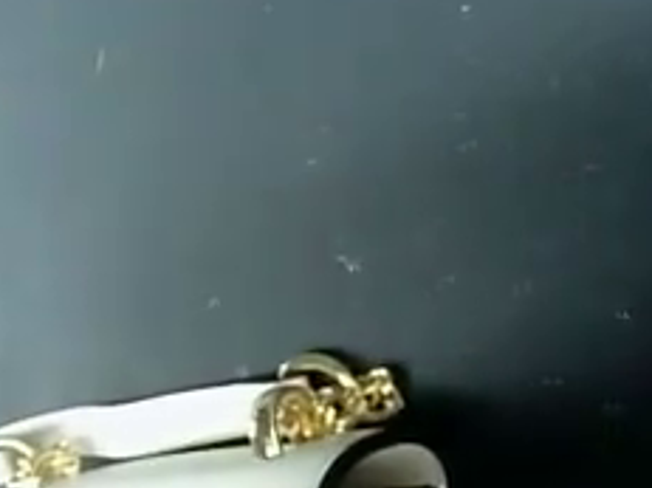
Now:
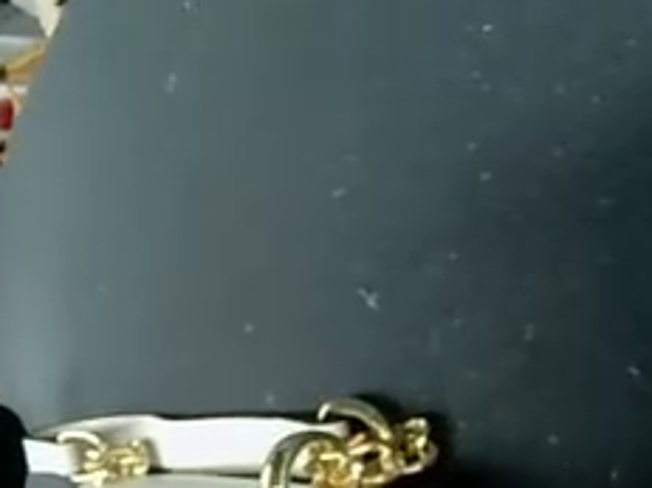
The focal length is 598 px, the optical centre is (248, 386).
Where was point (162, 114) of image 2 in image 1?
[87, 94]
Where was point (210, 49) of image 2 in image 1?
[142, 25]
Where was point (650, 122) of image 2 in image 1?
[626, 97]
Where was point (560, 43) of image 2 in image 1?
[536, 23]
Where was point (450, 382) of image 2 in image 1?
[440, 339]
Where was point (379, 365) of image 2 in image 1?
[362, 329]
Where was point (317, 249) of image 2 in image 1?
[283, 220]
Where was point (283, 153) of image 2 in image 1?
[237, 127]
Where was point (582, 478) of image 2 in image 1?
[580, 415]
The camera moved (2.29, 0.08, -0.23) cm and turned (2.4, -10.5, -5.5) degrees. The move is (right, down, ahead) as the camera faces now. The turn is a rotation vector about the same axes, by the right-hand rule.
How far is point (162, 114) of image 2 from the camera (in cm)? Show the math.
In image 1: (87, 94)
Lens distortion: too large to triangulate
Depth by eye ≈ 22.9 cm
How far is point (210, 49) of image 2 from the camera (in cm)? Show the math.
In image 1: (142, 25)
Lens distortion: too large to triangulate
Depth by eye ≈ 19.4 cm
